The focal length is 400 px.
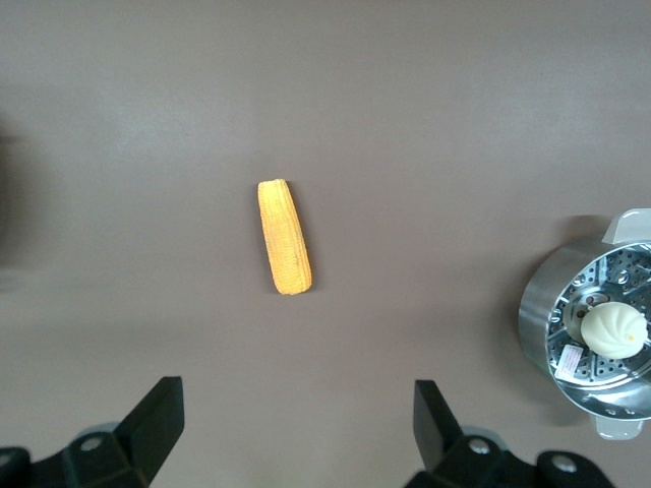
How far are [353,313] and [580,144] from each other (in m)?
0.39

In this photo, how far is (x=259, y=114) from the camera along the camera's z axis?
522mm

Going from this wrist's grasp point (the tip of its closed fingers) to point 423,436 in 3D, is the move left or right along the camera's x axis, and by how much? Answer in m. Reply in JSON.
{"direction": "right", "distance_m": 0.043}

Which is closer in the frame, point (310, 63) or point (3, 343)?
point (310, 63)

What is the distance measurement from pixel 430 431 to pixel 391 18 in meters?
0.52

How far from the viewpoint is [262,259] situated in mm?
554

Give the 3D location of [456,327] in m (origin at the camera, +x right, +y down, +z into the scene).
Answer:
(0.186, 0.120, 0.571)

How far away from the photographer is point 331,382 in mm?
583

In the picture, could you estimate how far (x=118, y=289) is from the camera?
0.56 metres

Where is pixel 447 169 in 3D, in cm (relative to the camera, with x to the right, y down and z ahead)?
(16.2, -10.4, 53.4)

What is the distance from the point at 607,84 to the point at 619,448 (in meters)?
0.54

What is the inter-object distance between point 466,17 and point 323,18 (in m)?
0.18

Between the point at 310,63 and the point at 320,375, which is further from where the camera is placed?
the point at 320,375

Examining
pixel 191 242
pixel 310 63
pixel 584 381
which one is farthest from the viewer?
pixel 584 381

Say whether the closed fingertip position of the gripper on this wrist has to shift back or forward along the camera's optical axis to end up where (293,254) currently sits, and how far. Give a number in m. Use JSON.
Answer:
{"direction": "forward", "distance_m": 0.344}

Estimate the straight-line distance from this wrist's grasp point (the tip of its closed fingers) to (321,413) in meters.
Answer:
0.47

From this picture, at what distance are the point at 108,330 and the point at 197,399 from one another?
0.540 ft

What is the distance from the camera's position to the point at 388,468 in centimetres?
60.7

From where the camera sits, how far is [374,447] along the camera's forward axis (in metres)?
0.60

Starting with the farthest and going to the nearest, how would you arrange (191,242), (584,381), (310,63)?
(584,381)
(191,242)
(310,63)

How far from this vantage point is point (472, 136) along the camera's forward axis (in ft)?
1.73

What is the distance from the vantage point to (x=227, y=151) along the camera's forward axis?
0.53 meters

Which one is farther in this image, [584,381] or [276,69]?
[584,381]

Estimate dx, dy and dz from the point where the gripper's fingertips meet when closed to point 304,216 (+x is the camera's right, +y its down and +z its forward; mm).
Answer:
(-22, -101, 381)

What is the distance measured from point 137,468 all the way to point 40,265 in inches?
22.27

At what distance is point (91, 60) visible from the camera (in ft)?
1.67

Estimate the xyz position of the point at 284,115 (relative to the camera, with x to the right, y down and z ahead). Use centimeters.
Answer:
(-5.8, -17.3, 52.2)
